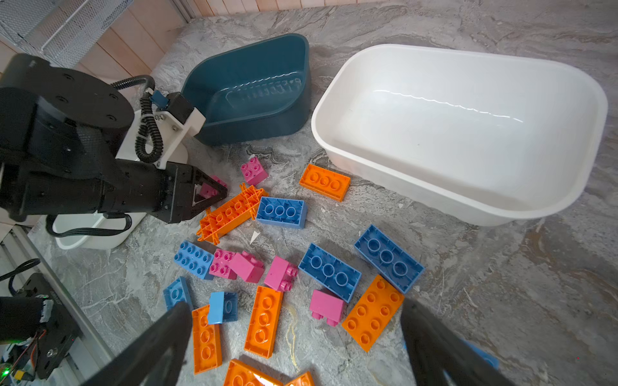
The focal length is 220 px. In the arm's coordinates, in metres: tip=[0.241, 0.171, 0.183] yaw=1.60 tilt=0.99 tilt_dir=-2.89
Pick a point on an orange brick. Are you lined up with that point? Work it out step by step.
Orange brick: at (378, 304)
Spot straight below the gripper: (338, 310)
Offset right in the image ~ 0.038 m
Offset up in the image ~ 0.004 m
Image right, in the arm's axes = (cos(yaw), sin(yaw)) = (cos(1.60), sin(1.60)) = (-0.029, 1.000)
Image up, in the arm's axes = (-sin(yaw), cos(yaw)) = (-1.000, -0.029)
Move = offset right * image right + offset up * image up = 0.038 * (-0.029, 1.000) + 0.004 * (-1.000, -0.029) = (-0.005, 0.038) m
Target = tip + move = (0.241, 0.171) + (-0.005, 0.038) = (0.236, 0.209) m
Distance to move = sqrt((-0.005)**2 + 0.038**2) = 0.038 m
Lined up (within 0.02 m)? 0.038 >= 0.02, so no
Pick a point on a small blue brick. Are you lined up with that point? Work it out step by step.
Small blue brick: at (340, 278)
Spot straight below the gripper: (338, 310)
Offset right in the image ~ 0.002 m
Offset up in the image ~ 0.030 m
Image right, in the arm's axes = (cos(yaw), sin(yaw)) = (cos(1.60), sin(1.60)) = (-0.029, 1.000)
Image up, in the arm's axes = (-sin(yaw), cos(yaw)) = (-1.000, -0.029)
Move = offset right * image right + offset up * image up = 0.002 * (-0.029, 1.000) + 0.030 * (-1.000, -0.029) = (-0.030, 0.001) m
Target = tip + move = (0.241, 0.171) + (-0.030, 0.001) = (0.211, 0.172) m
Distance to move = sqrt((-0.030)**2 + 0.001**2) = 0.030 m
Lined up (within 0.02 m)? 0.030 >= 0.02, so no
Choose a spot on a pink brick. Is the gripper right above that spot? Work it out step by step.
Pink brick: at (282, 274)
Spot straight below the gripper: (338, 310)
Offset right in the image ~ -0.060 m
Offset up in the image ~ 0.035 m
Image right, in the arm's axes = (cos(yaw), sin(yaw)) = (cos(1.60), sin(1.60)) = (-0.029, 1.000)
Image up, in the arm's axes = (-sin(yaw), cos(yaw)) = (-1.000, -0.029)
Move = offset right * image right + offset up * image up = -0.060 * (-0.029, 1.000) + 0.035 * (-1.000, -0.029) = (-0.033, -0.061) m
Target = tip + move = (0.241, 0.171) + (-0.033, -0.061) = (0.208, 0.110) m
Distance to move = sqrt((-0.033)**2 + (-0.061)**2) = 0.069 m
Lined up (within 0.02 m)? 0.069 >= 0.02, so no
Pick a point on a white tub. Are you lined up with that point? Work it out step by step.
White tub: at (475, 132)
Spot straight below the gripper: (338, 310)
Offset right in the image ~ 0.182 m
Offset up in the image ~ 0.179 m
Image right, in the arm's axes = (cos(yaw), sin(yaw)) = (cos(1.60), sin(1.60)) = (-0.029, 1.000)
Image up, in the arm's axes = (-sin(yaw), cos(yaw)) = (-1.000, -0.029)
Move = offset right * image right + offset up * image up = 0.182 * (-0.029, 1.000) + 0.179 * (-1.000, -0.029) = (-0.184, 0.177) m
Target = tip + move = (0.241, 0.171) + (-0.184, 0.177) = (0.057, 0.348) m
Distance to move = sqrt((-0.184)**2 + 0.177**2) = 0.255 m
Lined up (within 0.02 m)? 0.255 >= 0.02, so no
